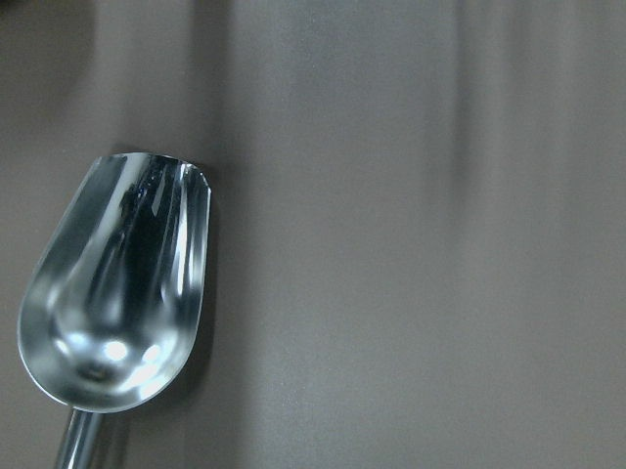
In this image, the depth of the spot at pixel [222, 162] is roughly 28 cm.
The estimated depth of the spot at pixel [576, 300] from the camera is 28 cm.
The spot at pixel [297, 412] lies at a distance from the spot at pixel [380, 426] of about 5 cm.
The camera sees the spot at pixel [61, 144] at a depth of 28 cm.
The picture puts the spot at pixel [297, 412] at a depth of 29 cm.
